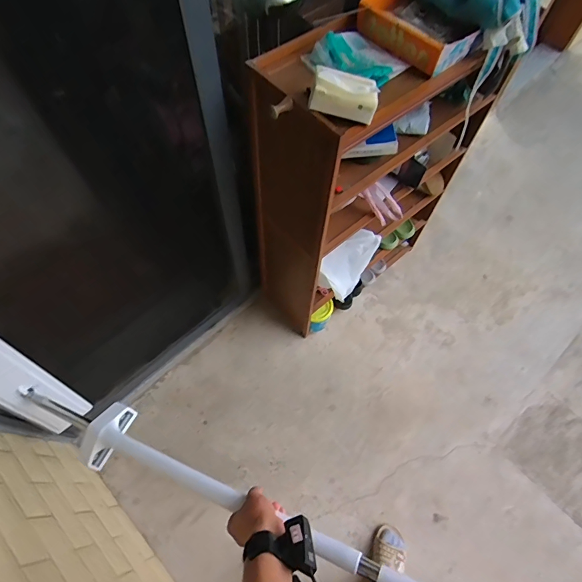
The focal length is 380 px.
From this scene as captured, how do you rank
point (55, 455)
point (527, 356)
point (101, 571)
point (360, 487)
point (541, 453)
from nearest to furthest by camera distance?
point (101, 571)
point (55, 455)
point (360, 487)
point (541, 453)
point (527, 356)

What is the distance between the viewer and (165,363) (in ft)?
4.931

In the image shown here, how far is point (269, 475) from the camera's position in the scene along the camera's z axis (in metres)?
1.245

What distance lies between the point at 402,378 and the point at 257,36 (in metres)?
1.261

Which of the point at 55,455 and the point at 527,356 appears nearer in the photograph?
the point at 55,455

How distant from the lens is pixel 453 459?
1.337 metres

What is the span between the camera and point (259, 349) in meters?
1.506

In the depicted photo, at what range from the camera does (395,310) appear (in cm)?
166.4

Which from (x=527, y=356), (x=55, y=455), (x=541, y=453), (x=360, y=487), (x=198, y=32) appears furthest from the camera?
(x=527, y=356)

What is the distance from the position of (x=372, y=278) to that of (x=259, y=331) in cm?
55.6

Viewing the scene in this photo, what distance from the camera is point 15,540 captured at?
2.344 ft

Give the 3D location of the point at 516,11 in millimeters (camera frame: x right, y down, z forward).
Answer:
(439, -541, 764)

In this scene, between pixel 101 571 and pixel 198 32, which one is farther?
pixel 101 571

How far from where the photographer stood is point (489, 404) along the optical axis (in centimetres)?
148.0

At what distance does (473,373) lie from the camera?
1.504 m

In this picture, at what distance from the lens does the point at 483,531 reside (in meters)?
1.209

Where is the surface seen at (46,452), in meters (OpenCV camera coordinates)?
(-0.743, 0.494, 1.115)

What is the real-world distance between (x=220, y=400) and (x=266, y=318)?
37.4cm

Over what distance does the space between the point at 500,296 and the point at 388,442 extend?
86.4 cm

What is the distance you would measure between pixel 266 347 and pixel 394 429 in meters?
0.590

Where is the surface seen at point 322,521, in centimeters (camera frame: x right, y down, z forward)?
(10.3, 75.8, 118.1)

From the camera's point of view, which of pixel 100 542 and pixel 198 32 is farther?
pixel 100 542

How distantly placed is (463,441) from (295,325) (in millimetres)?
775
